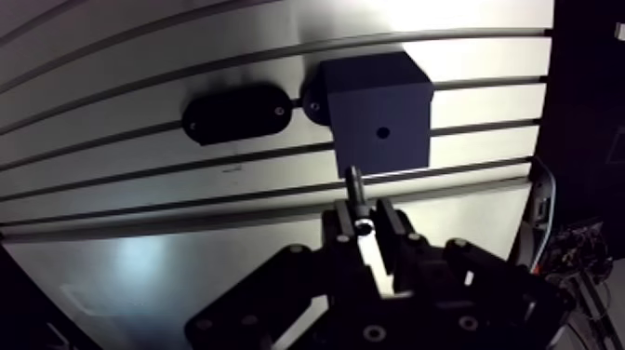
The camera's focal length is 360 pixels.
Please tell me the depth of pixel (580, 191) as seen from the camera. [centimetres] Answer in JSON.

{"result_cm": 156.2}

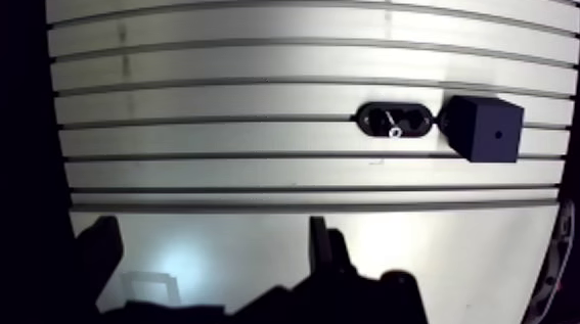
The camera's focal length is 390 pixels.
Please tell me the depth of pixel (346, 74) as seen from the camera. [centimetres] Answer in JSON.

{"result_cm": 49.1}

